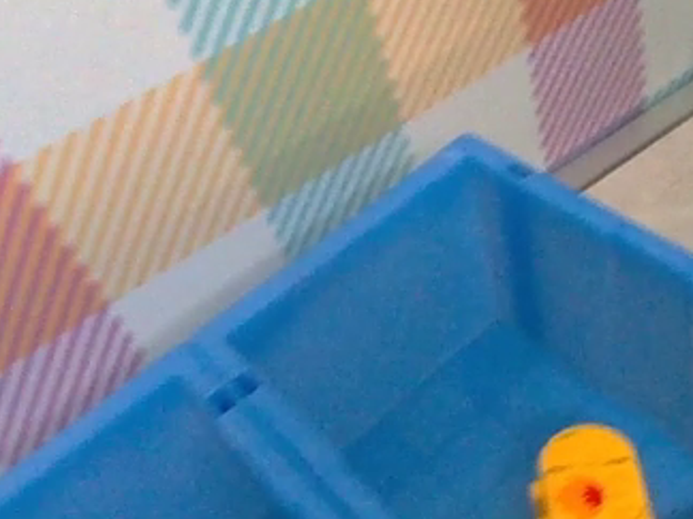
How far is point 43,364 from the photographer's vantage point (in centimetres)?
40.3

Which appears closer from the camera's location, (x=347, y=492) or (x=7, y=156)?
(x=347, y=492)

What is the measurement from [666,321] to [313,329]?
5.47 inches

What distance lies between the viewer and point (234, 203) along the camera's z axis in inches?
16.30

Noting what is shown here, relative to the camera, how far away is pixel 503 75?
18.38 inches

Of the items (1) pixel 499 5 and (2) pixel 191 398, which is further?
(1) pixel 499 5

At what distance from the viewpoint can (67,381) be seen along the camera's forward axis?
0.416m

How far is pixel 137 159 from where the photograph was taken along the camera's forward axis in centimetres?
37.5

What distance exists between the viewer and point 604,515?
318 millimetres

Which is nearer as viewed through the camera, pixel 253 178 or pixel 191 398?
pixel 191 398

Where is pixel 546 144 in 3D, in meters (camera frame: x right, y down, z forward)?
(0.124, -0.071, 0.515)

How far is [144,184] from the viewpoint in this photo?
383mm

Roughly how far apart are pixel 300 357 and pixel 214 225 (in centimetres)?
9.7

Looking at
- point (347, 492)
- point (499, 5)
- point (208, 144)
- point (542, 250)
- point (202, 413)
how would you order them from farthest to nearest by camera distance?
point (499, 5) → point (208, 144) → point (542, 250) → point (202, 413) → point (347, 492)

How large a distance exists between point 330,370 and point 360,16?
16.7 cm

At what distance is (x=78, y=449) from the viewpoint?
305 mm

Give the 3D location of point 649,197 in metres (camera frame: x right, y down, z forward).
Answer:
(0.173, -0.036, 0.472)

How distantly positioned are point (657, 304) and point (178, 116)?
21.6cm

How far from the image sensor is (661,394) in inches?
13.25

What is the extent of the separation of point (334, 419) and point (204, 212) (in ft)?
0.383

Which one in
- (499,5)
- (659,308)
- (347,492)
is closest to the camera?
(347,492)

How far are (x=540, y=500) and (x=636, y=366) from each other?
68mm

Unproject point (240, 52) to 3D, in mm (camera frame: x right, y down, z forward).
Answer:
(-47, -92, 374)
